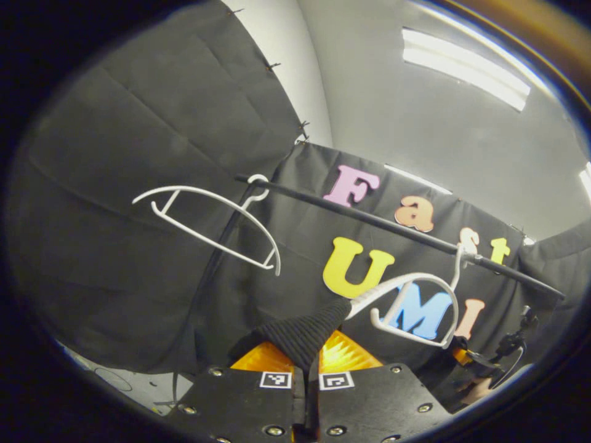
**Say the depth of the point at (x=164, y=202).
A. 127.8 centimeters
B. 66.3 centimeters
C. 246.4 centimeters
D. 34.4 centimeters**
B

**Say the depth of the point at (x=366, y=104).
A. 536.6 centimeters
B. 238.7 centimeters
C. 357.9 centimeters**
B

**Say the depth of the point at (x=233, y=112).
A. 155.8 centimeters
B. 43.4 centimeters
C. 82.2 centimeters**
C

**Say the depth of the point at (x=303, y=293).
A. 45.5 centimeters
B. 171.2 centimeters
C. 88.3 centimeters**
C

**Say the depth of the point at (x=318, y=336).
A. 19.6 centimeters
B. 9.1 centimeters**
B

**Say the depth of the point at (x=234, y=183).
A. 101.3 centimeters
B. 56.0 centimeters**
A

